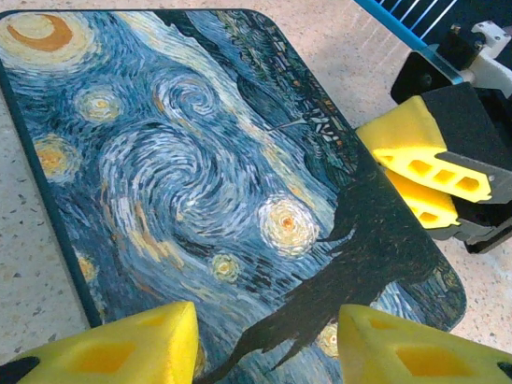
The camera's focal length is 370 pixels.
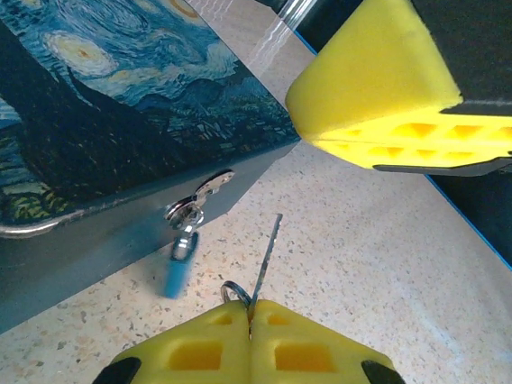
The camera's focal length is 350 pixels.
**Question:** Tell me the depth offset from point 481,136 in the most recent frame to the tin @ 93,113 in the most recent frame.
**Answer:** about 2.1cm

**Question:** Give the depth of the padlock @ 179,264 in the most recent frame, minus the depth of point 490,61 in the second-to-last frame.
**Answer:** -5.0cm

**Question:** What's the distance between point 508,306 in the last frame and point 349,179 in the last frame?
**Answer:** about 28.4cm

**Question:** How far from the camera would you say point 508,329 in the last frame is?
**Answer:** about 41.5cm

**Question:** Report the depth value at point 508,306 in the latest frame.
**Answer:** about 46.9cm

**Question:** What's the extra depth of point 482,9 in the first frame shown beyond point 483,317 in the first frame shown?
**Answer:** about 18.3cm

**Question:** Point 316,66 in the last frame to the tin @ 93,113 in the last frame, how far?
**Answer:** about 6.9cm

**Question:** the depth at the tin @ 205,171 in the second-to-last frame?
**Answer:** about 12.8cm

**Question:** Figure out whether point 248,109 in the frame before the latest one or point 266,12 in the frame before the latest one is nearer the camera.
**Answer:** point 248,109 in the frame before the latest one

